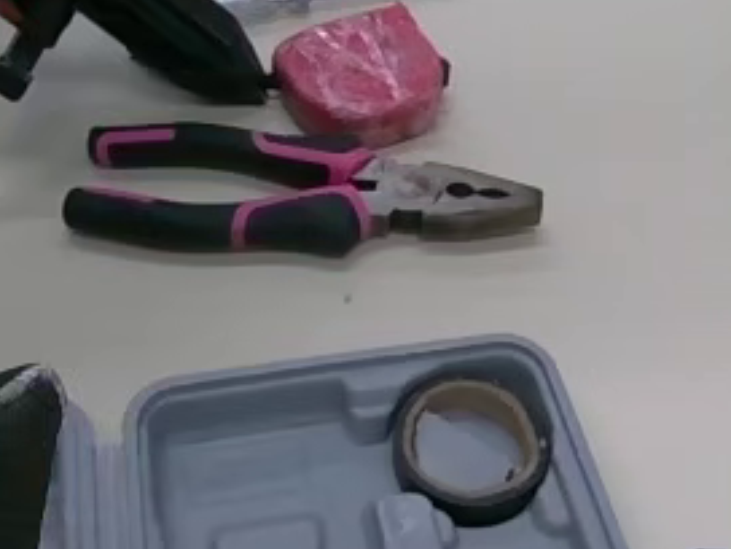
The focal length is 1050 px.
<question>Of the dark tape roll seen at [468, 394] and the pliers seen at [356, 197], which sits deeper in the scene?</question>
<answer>The pliers</answer>
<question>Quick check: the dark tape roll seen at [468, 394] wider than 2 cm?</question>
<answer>Yes</answer>
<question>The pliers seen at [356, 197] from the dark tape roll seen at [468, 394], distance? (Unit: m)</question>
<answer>0.080 m</answer>
